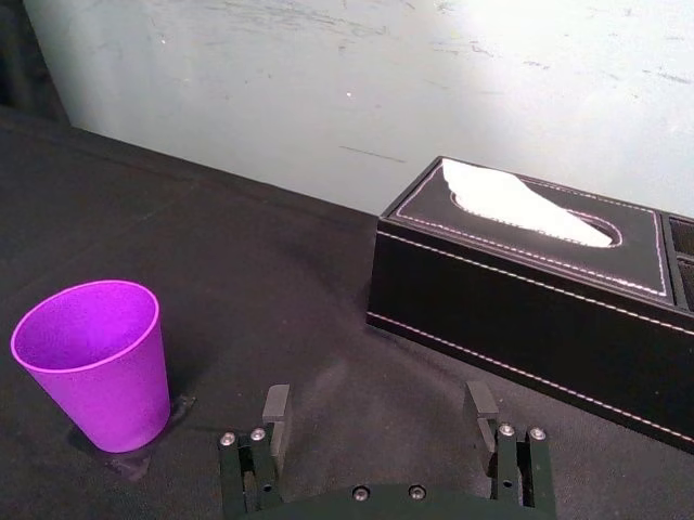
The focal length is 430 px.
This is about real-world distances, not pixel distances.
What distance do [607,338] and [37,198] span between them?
0.538 meters

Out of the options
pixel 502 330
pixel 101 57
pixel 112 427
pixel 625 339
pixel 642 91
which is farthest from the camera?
pixel 101 57

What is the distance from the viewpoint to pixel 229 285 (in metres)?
0.359

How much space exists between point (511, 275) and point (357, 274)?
0.155 meters

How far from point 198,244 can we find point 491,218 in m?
0.265

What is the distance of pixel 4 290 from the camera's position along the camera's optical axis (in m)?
0.337

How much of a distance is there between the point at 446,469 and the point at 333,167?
612 millimetres

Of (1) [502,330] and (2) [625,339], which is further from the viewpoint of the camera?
(1) [502,330]

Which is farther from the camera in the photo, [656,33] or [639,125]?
[639,125]

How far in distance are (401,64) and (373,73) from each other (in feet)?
0.157

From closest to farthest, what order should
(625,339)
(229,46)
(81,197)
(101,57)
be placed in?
1. (625,339)
2. (81,197)
3. (229,46)
4. (101,57)

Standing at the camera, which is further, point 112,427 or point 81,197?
point 81,197

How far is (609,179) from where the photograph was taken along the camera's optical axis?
0.579 metres

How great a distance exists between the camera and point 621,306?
0.231m

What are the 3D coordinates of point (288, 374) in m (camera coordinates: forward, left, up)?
(0.289, 0.042, -0.073)

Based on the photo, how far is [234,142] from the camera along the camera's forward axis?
85.0cm

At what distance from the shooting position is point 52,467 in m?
0.230

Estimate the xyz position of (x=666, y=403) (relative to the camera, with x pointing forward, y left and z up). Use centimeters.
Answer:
(24.9, -18.6, -8.1)

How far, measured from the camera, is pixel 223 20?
0.720 m

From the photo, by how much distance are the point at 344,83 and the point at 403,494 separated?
667 mm

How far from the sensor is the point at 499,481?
13.9 cm

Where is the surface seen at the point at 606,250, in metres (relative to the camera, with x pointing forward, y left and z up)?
(0.261, -0.158, 0.010)

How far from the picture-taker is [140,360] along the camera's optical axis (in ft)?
0.670
